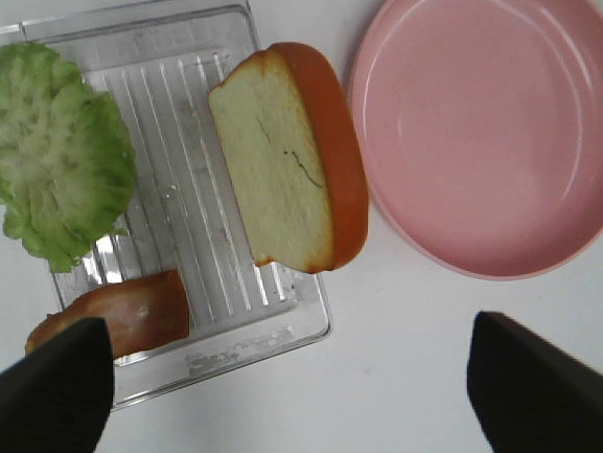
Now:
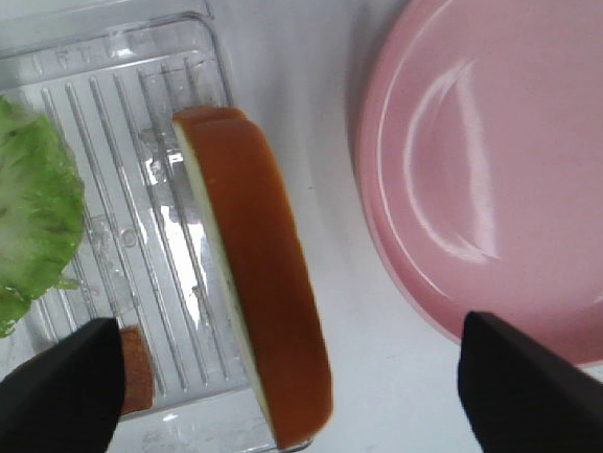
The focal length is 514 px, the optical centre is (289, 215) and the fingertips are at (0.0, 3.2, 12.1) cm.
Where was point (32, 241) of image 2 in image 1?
[95, 192]
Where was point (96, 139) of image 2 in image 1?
[146, 115]
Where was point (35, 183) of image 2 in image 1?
[98, 146]
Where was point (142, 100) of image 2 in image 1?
[182, 86]
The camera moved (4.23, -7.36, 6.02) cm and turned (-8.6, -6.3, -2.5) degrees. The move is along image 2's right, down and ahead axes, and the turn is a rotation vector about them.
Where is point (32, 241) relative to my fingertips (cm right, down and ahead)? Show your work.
In image 1: (95, 192)
Lens distortion: small
With the camera's turn undone = (95, 192) rotated by (8.6, 6.3, 2.5) degrees = (157, 109)
Disparity in y = 109 − 241 = -132 px
Pixels from centre = 109 − 215 = -106 px
Depth = (focal length × move down − pixels from centre × move ahead) ÷ disparity = (514 × (-7.36) − (-106) × 6.02) ÷ (-132) = (-3783.04 − (-638.12)) ÷ (-132) = -3144.92 ÷ (-132) = 23.8 cm
Right of the camera = (x − centre x) × depth ÷ focal length = (32 − 289) × 23.8 ÷ 514 = -11.9 cm
Down from the camera = (y − centre y) × depth ÷ focal length = (241 − 215) × 23.8 ÷ 514 = 1.2 cm
Offset = (right, down, depth) − fingertips = (-11.9, 1.2, 23.8) − (0.0, 3.2, 12.1) = (-11.9, -2.0, 11.7) cm
Between the fingers? no
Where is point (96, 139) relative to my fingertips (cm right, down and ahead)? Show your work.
In image 1: (146, 115)
Lens distortion: small
With the camera's turn undone = (146, 115) rotated by (8.6, 6.3, 2.5) degrees = (207, 30)
Disparity in x = 207 − 96 = 111 px
Pixels from centre = 207 − 289 = -82 px
Depth = (focal length × move right − pixels from centre × move ahead) ÷ disparity = (514 × 4.23 − (-82) × 6.02) ÷ 111 = (2174.22 − (-493.64)) ÷ 111 = 2667.86 ÷ 111 = 24.0 cm
Right of the camera = (x − centre x) × depth ÷ focal length = (96 − 289) × 24.0 ÷ 514 = -9.0 cm
Down from the camera = (y − centre y) × depth ÷ focal length = (139 − 215) × 24.0 ÷ 514 = -3.5 cm
Offset = (right, down, depth) − fingertips = (-9.0, -3.5, 24.0) − (0.0, 3.2, 12.1) = (-9.0, -6.7, 11.9) cm
Between the fingers? no
